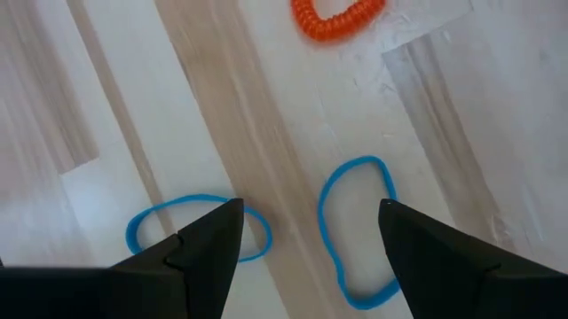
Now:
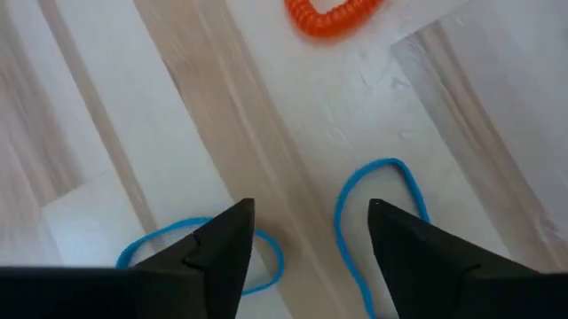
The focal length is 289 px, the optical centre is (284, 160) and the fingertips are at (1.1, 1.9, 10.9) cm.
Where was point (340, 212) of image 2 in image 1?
[324, 199]
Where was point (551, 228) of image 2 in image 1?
[503, 227]
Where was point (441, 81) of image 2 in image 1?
[424, 89]
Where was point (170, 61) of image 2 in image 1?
[181, 50]
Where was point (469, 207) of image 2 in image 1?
[435, 204]
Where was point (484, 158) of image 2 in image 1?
[453, 162]
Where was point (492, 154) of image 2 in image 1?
[460, 159]
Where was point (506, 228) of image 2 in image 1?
[464, 223]
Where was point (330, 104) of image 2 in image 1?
[324, 102]
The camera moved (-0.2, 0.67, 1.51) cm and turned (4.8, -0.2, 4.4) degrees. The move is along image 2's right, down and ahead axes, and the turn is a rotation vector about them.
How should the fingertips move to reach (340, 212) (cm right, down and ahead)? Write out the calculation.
Same point in image 1: (324, 199)
Lens distortion: small, but the parallax is too slight for a reliable depth
Estimated depth ≈ 11.8 cm
Right of the camera = (x - centre x) * depth / focal length = (340 - 284) * 11.8 / 289 = 2.3 cm
Down from the camera = (y - centre y) * depth / focal length = (212 - 160) * 11.8 / 289 = 2.1 cm
Offset = (right, down, depth) - fingertips = (2.3, 2.1, 11.8) - (1.1, 1.9, 10.9) = (1.2, 0.2, 0.9) cm
Between the fingers? maybe
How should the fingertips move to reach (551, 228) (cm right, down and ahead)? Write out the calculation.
Same point in image 1: (503, 227)
Lens distortion: small
Corrected for the turn = (503, 227) rotated by (-4.8, 0.2, -4.4) degrees = (515, 236)
Parallax in x = 515 - 551 = -36 px
Pixels from centre = 515 - 284 = 231 px
Depth = (focal length * move right - pixels from centre * move ahead) / parallax = (289 * (-0.2) - 231 * 1.51) / (-36) = (-57.8 - 348.81) / (-36) = -406.61 / (-36) = 11.3 cm
Right of the camera ≈ 10.6 cm
Down from the camera ≈ 2.7 cm
Offset = (right, down, depth) - fingertips = (10.6, 2.7, 11.3) - (1.1, 1.9, 10.9) = (9.5, 0.8, 0.4) cm
Between the fingers? no
